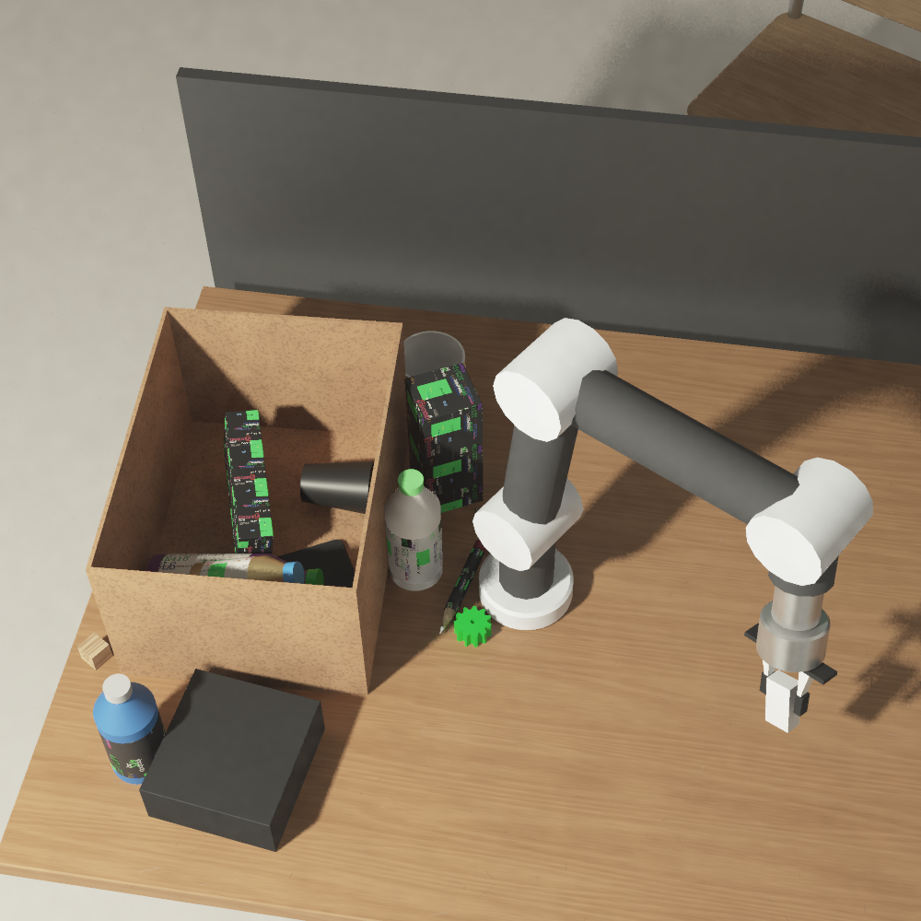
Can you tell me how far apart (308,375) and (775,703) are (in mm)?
734

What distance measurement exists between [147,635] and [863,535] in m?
0.900

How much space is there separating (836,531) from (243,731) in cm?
69.8

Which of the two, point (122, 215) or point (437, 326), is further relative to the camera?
point (122, 215)

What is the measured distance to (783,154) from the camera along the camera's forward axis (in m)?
2.090

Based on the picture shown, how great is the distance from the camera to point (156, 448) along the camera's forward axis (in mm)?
2023

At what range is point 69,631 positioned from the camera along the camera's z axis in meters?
2.989

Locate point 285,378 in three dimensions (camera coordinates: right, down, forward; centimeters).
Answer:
(-22.6, -10.6, 210.8)

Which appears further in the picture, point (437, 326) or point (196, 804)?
point (437, 326)

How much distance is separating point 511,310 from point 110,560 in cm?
79.3

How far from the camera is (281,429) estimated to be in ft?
7.174

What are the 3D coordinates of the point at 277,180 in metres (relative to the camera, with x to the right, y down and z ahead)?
(-0.255, -0.390, 2.271)

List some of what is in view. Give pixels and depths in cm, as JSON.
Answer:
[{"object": "box", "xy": [247, 483], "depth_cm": 199.6}, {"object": "block", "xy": [781, 701], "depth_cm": 175.8}]

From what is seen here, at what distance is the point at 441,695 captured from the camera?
76.07 inches

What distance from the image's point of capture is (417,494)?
1904mm

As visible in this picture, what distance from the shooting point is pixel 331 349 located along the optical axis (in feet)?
6.738

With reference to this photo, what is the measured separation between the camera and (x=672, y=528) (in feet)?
6.825

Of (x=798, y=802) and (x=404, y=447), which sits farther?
(x=404, y=447)
